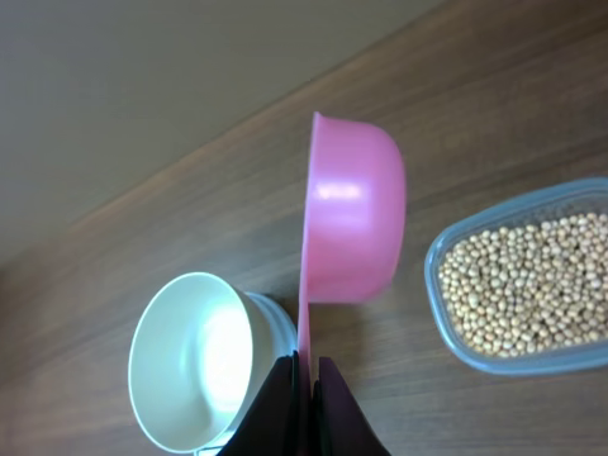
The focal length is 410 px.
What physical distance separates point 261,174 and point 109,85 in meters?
0.217

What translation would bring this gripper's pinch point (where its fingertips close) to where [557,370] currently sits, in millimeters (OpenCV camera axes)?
(167, 59, 172)

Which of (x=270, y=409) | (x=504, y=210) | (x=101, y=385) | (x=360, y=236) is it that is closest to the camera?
(x=270, y=409)

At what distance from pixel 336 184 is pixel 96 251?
0.725m

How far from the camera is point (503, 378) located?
13.32 inches

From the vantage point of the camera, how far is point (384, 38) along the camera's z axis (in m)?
0.510

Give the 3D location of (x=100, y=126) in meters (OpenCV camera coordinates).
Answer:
(-0.282, -0.142, 0.569)

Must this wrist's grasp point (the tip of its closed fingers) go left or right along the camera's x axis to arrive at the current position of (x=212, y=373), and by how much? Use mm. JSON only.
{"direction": "left", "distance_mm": 103}

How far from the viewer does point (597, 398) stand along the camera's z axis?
302 millimetres

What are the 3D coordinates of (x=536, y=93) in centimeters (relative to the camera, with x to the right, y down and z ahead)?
(22.4, -13.0, 39.1)

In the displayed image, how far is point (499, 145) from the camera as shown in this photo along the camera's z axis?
1.298 ft

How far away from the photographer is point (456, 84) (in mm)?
439

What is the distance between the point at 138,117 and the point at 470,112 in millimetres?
427

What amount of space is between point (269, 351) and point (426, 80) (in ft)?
1.111

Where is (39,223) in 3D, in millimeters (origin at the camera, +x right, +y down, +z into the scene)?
(-496, -8, 769)

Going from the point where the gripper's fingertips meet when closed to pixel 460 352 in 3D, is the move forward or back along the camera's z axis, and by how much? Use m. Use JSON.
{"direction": "forward", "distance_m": 0.201}

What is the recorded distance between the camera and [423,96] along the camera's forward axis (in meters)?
0.456

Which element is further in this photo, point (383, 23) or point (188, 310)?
point (383, 23)

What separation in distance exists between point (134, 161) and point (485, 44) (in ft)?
1.707

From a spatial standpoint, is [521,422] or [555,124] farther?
[555,124]

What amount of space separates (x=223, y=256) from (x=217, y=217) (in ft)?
0.202

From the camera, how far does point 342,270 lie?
4.05 inches

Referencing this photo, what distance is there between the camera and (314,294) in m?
0.108

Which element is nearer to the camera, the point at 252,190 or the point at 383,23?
the point at 383,23

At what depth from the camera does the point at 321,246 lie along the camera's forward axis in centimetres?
10.0

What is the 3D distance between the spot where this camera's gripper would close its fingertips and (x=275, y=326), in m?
0.345

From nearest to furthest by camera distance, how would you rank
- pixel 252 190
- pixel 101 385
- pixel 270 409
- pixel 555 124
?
1. pixel 270 409
2. pixel 555 124
3. pixel 252 190
4. pixel 101 385
